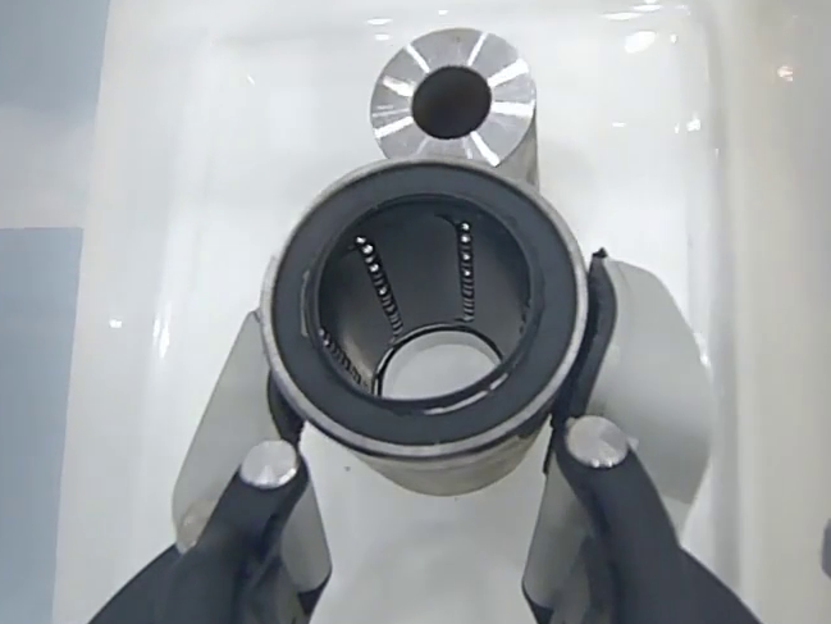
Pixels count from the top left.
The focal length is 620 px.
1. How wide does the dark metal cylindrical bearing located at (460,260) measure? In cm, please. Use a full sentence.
The span of the dark metal cylindrical bearing located at (460,260) from edge to edge is 5.2 centimeters.
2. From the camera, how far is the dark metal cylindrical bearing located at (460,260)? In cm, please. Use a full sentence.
The dark metal cylindrical bearing located at (460,260) is at a depth of 12.1 centimeters.
